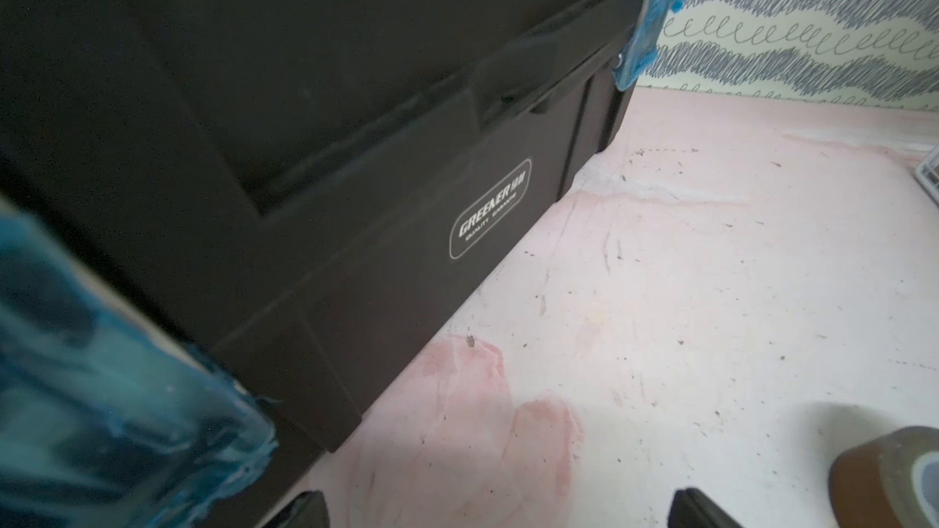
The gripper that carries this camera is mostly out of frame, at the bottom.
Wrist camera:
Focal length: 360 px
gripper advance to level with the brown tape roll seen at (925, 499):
2.0 cm
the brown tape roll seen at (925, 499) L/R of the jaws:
Right
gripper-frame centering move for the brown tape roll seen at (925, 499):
Right: 14.6 cm, down: 2.3 cm
